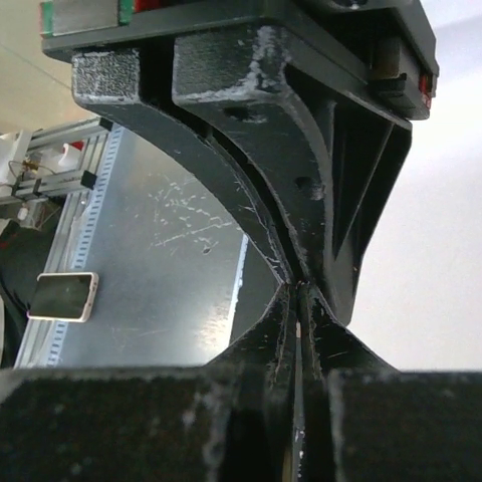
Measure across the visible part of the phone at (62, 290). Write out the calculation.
Real size ≈ 8.2 cm
Edge pixels: (61, 321), (64, 273)
Size in the image = √((64 - 61)² + (321 - 273)²) = 48 px
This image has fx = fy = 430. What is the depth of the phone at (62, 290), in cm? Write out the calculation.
Depth = focal length × real size / size in the image = 430 × 8.2 / 48 = 73.5 cm
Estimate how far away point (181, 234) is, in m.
0.628
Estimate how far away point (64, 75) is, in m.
1.567
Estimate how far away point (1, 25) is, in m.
1.459
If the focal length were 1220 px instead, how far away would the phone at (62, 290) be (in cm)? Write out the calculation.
Depth = focal length × real size / size in the image = 1220 × 8.2 / 48 = 208.4 cm
